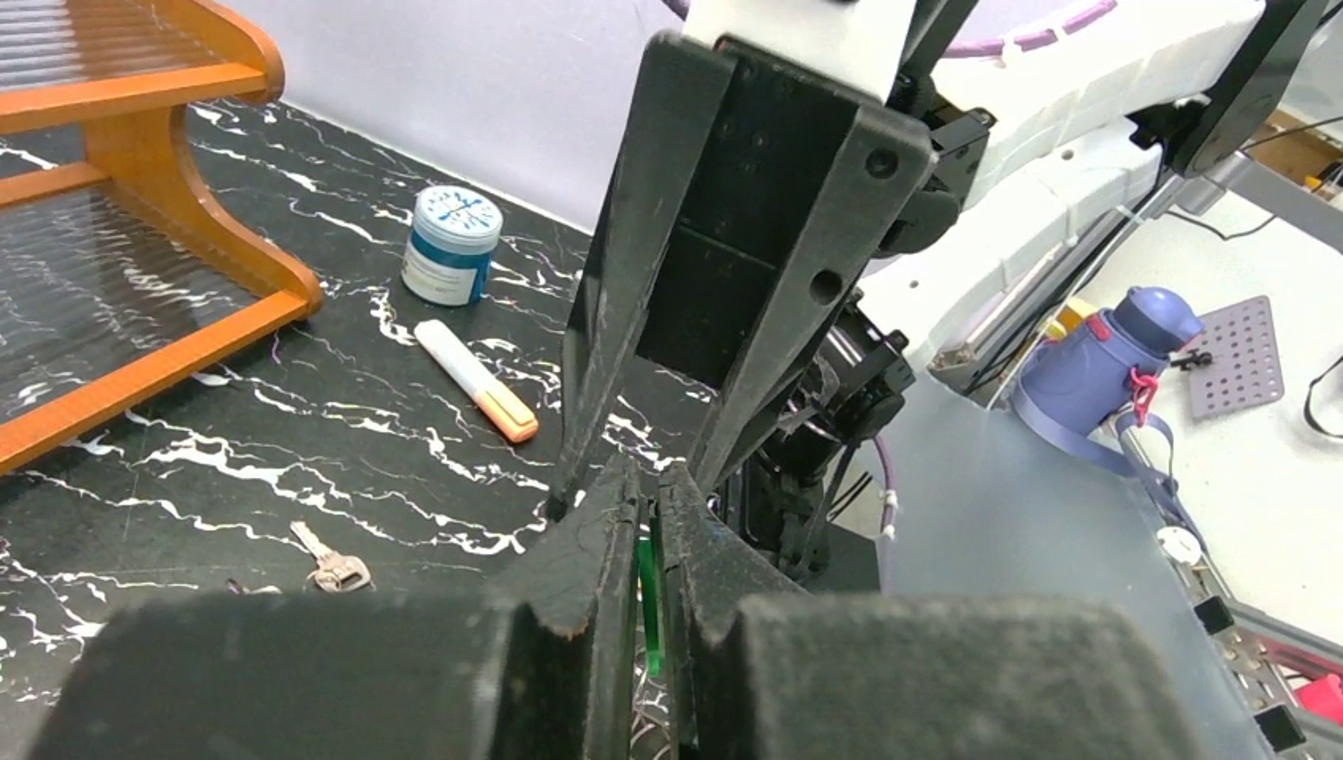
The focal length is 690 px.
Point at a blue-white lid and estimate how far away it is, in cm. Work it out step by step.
Pixel: (460, 217)
Edge pixels: (416, 212), (501, 228)
Size in pixels = √((501 − 416)² + (228 − 212)²) = 86 px
True size ≈ 6.2 cm
Distance = focal length × true size ÷ size in pixels = 690 × 6.2 ÷ 86 = 49.7 cm
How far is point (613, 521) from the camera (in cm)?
10.2
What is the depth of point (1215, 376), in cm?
224.4
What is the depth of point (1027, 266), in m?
0.449
